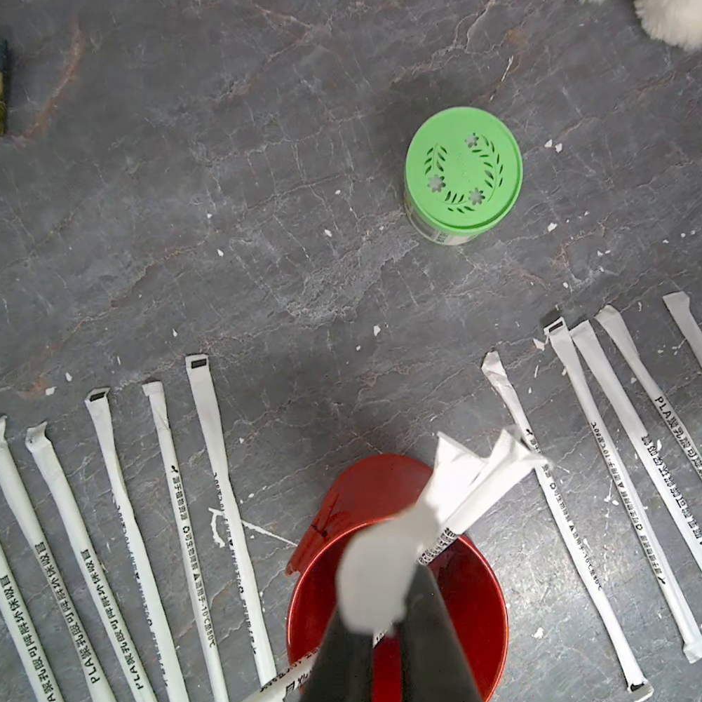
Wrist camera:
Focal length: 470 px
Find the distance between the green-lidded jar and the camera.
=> 27.0 centimetres
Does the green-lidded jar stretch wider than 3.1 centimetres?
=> yes
